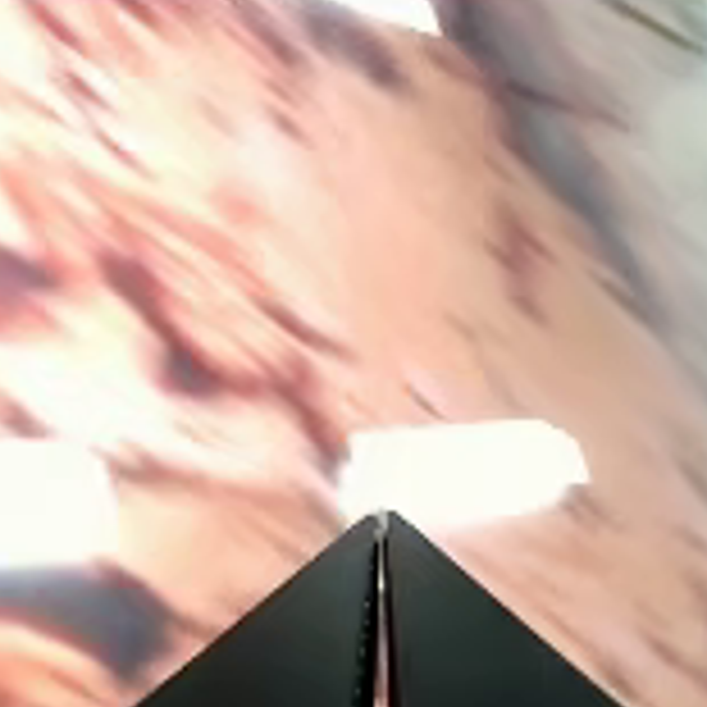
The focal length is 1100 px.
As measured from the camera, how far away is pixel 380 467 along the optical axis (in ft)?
1.73

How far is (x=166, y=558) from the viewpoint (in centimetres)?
42.0

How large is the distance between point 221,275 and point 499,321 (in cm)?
20.8

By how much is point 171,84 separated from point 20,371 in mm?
172

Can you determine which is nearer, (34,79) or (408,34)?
(34,79)

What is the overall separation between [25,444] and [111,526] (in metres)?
0.04

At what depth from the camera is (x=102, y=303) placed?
438 mm

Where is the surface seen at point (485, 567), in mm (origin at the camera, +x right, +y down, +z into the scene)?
(68, 110, 559)

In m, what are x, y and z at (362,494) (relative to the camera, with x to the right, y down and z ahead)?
(0.004, 0.066, 0.510)

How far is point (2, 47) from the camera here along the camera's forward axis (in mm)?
445

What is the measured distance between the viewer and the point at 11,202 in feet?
1.39

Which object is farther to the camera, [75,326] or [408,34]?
[408,34]

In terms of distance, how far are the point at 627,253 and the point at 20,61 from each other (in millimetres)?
475

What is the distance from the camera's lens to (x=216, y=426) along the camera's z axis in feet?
1.51

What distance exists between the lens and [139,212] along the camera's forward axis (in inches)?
18.41

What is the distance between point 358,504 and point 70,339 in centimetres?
15.7

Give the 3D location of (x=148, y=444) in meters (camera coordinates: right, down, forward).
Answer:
(-0.080, 0.036, 0.431)

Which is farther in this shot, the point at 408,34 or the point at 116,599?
the point at 408,34

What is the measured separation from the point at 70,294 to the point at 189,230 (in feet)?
0.24

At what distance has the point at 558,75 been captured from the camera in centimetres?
79.7

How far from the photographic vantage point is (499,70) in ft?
2.41
